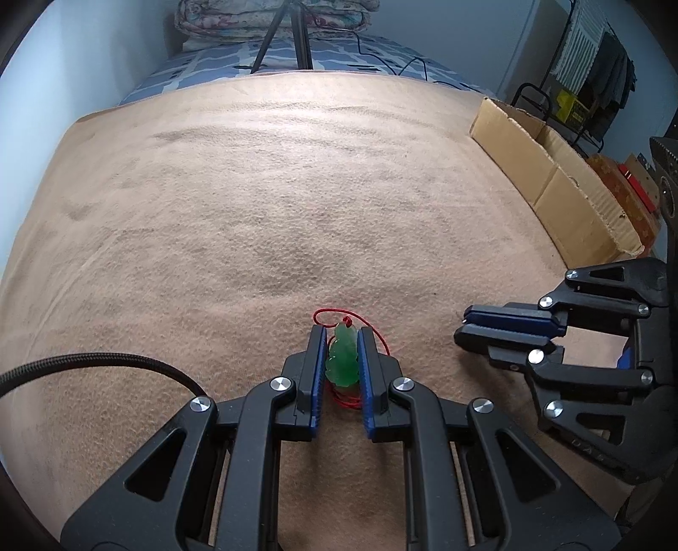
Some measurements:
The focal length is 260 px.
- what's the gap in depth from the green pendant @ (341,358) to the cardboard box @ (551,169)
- 6.6 cm.
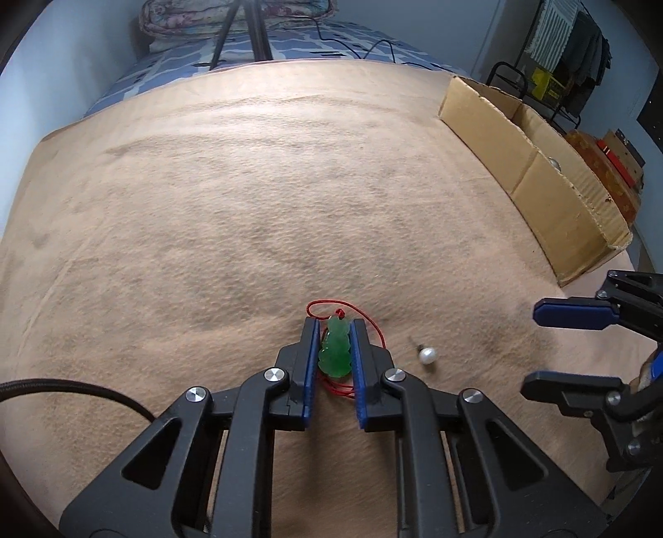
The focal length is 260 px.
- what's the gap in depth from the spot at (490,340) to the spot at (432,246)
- 3.0 cm.
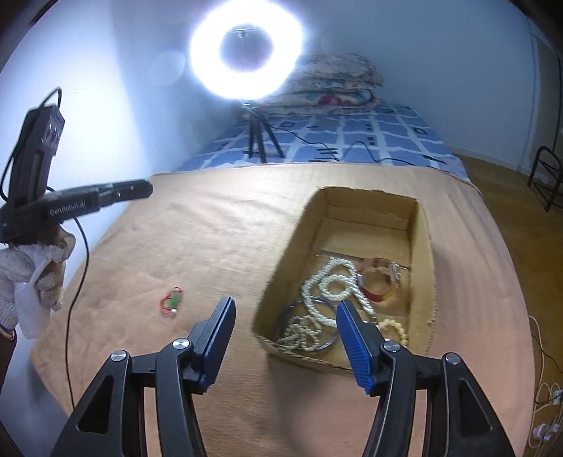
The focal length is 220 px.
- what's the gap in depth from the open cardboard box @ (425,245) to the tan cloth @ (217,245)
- 14.3 cm.
